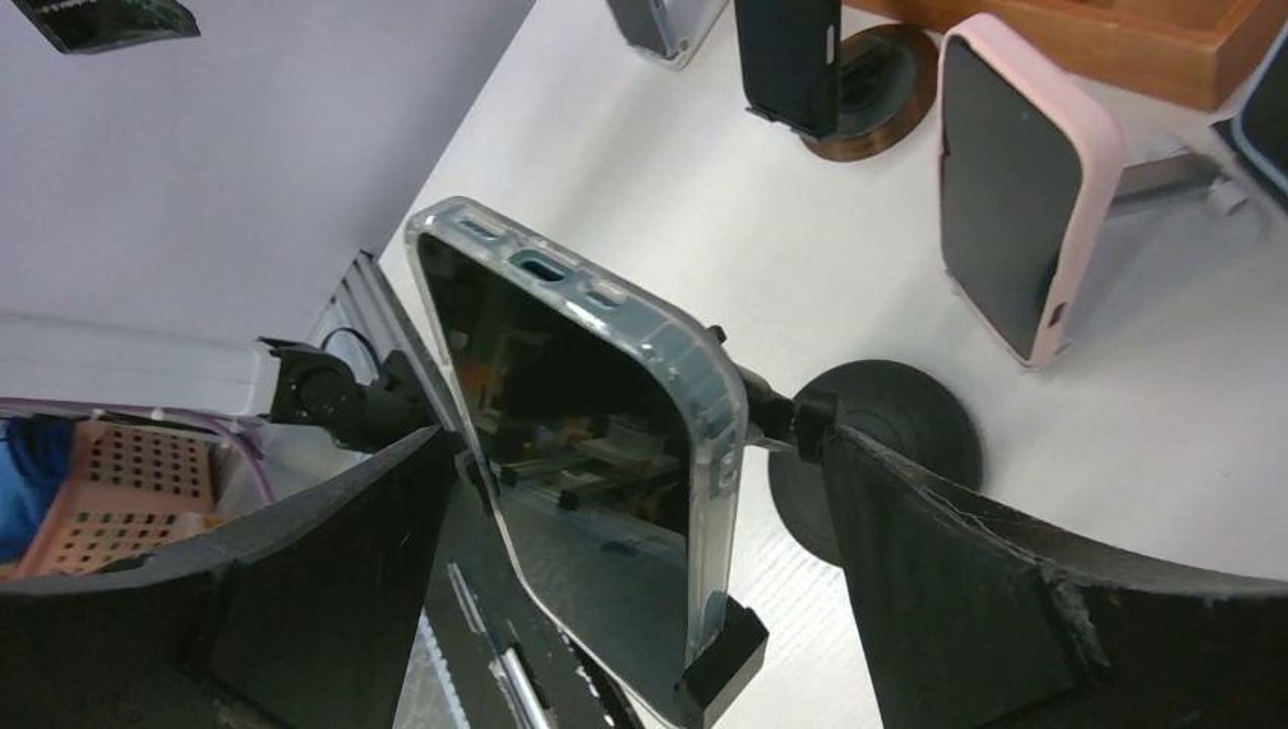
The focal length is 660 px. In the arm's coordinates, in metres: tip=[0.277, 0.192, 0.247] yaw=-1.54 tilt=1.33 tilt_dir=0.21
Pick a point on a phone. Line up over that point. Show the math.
Phone: pixel (1035, 148)
Spot straight below the gripper: (633, 440)
Offset right in the image ≈ 0.088 m
Offset up in the image ≈ 0.096 m
Image right, in the arm's axes = (cos(yaw), sin(yaw)) = (cos(-1.54), sin(-1.54)) = (0.031, -1.000)
Image up, in the arm's axes = (-sin(yaw), cos(yaw)) = (1.000, 0.031)
Move = offset right * image right + offset up * image up = 0.088 * (0.031, -1.000) + 0.096 * (1.000, 0.031) = (0.099, -0.085) m
Target = tip + move = (0.277, 0.192) + (0.099, -0.085) = (0.376, 0.107) m
Distance to move = sqrt(0.099^2 + (-0.085)^2) = 0.130 m
Lined up before the move (within 0.02 m)? 0.130 >= 0.02, so no
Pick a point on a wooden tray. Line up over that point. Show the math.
Wooden tray: pixel (1173, 49)
Spot straight below the gripper: (633, 440)
Offset right in the image ≈ 0.144 m
Offset up in the image ≈ 0.188 m
Image right, in the arm's axes = (cos(yaw), sin(yaw)) = (cos(-1.54), sin(-1.54)) = (0.031, -1.000)
Image up, in the arm's axes = (-sin(yaw), cos(yaw)) = (1.000, 0.031)
Move = offset right * image right + offset up * image up = 0.144 * (0.031, -1.000) + 0.188 * (1.000, 0.031) = (0.192, -0.138) m
Target = tip + move = (0.277, 0.192) + (0.192, -0.138) = (0.469, 0.054) m
Distance to move = sqrt(0.192^2 + (-0.138)^2) = 0.236 m
Lined up before the move (within 0.02 m)? 0.236 >= 0.02, so no
